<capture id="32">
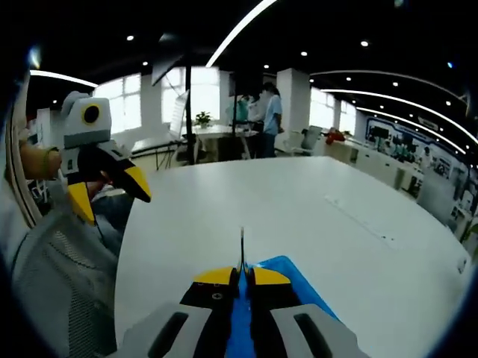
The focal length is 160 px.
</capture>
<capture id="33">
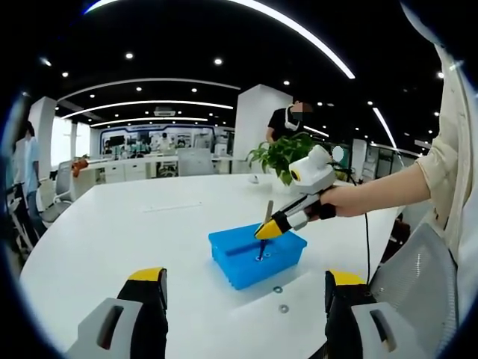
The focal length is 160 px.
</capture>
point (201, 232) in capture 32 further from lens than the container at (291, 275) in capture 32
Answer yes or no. Yes
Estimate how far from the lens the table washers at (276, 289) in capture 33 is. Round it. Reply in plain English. The table washers at (276, 289) in capture 33 is at a depth of 0.2 m.
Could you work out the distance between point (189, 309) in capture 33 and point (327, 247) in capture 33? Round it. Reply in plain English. In the real scene, point (189, 309) in capture 33 and point (327, 247) in capture 33 are separated by 0.3 m, point to point.
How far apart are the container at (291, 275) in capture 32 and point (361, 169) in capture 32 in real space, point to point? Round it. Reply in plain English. In the real scene, the container at (291, 275) in capture 32 and point (361, 169) in capture 32 are separated by 2.6 m, point to point.
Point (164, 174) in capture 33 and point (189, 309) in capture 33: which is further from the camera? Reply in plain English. Of point (164, 174) in capture 33 and point (189, 309) in capture 33, the more distant from the viewpoint is point (164, 174) in capture 33.
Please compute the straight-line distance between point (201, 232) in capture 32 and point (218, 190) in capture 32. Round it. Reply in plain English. Measured in 3D, the distance from point (201, 232) in capture 32 to point (218, 190) in capture 32 is 0.2 m.
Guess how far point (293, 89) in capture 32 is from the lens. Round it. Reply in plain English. The scene depth at point (293, 89) in capture 32 is 3.1 m.
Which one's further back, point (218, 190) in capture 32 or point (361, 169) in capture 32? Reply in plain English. Between point (361, 169) in capture 32 and point (218, 190) in capture 32, the one that lies farther from the camera is point (361, 169) in capture 32.
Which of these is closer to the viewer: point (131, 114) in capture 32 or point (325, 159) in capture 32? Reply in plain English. Looking at point (131, 114) in capture 32 and point (325, 159) in capture 32, the camera sits closer to point (325, 159) in capture 32.
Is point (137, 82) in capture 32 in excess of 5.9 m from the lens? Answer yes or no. No
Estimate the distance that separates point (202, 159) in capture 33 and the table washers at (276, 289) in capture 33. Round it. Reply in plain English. Point (202, 159) in capture 33 and the table washers at (276, 289) in capture 33 sit about 1.7 m from each other.
